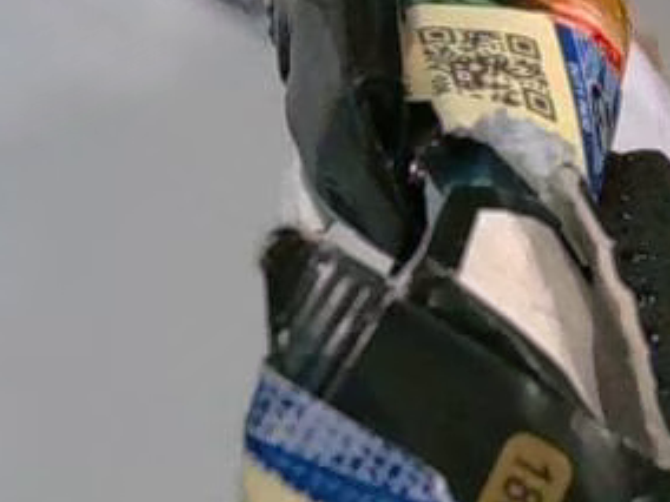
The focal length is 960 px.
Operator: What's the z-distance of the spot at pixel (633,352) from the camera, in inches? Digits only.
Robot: 2.5
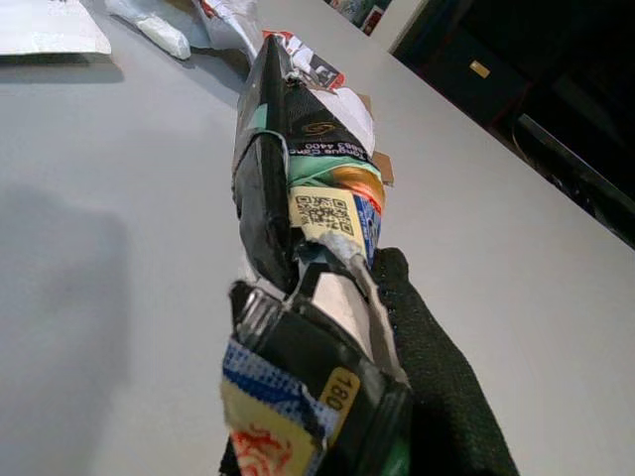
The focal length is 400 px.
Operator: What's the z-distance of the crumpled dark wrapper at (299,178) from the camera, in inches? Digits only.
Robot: 3.1
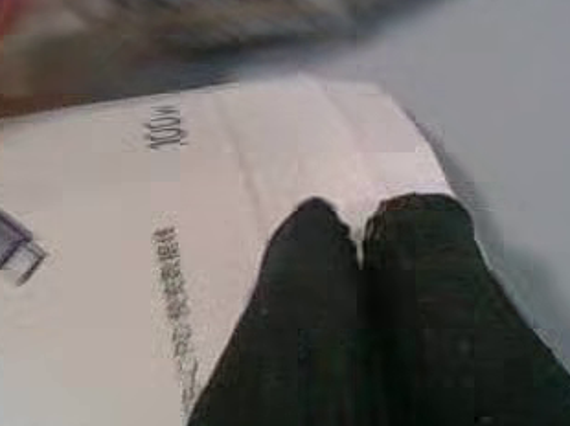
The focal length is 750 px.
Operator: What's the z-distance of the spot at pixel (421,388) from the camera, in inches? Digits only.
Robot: 2.6
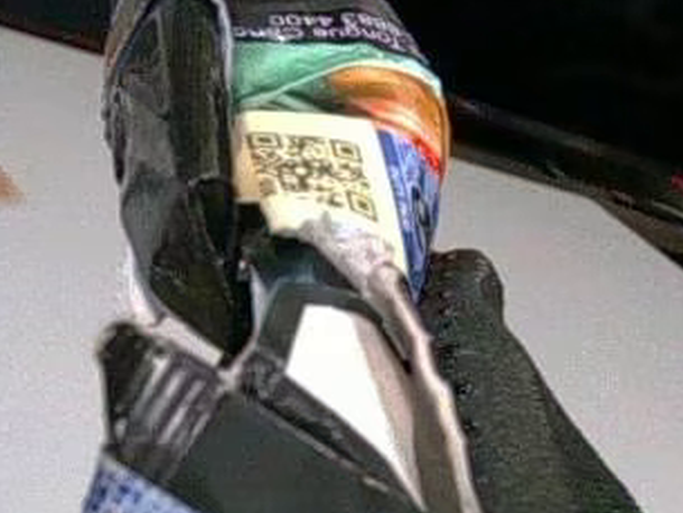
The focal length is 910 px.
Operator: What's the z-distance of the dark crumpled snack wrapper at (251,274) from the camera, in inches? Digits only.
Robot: 2.6
